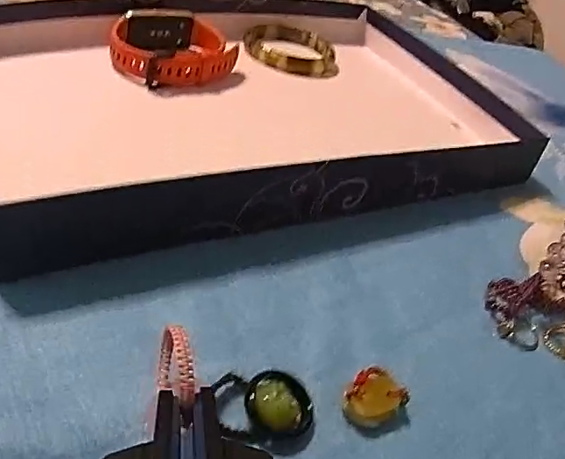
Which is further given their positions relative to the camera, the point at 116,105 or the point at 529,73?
the point at 529,73

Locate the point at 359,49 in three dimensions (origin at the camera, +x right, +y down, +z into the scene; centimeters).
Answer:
(6.3, -13.8, 40.0)

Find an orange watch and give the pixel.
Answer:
(170, 50)

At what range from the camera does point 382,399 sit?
156 millimetres

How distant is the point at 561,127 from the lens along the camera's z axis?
41.0 centimetres

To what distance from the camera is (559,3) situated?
1.549 meters

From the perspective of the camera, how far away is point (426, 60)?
0.363 m

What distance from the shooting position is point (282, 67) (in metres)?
0.327

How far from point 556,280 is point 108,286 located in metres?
0.195

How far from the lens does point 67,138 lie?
0.737 feet

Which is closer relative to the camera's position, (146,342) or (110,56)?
(146,342)

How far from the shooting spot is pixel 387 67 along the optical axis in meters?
0.384

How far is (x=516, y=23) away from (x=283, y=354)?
1.779 metres

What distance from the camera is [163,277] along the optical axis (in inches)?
7.09

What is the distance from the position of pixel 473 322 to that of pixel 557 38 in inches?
70.17

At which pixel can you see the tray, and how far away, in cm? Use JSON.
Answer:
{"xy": [263, 219], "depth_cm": 20.5}

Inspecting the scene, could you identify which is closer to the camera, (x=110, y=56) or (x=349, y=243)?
(x=349, y=243)

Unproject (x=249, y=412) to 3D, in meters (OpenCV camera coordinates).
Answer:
(-0.008, 0.051, 0.145)

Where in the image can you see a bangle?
[288, 52]

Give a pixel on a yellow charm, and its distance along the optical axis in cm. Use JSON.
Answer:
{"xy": [371, 398], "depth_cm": 15.5}

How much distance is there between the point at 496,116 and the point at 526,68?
0.249 m

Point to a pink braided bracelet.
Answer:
(175,356)

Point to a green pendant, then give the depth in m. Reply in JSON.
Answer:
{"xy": [277, 404], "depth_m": 0.146}
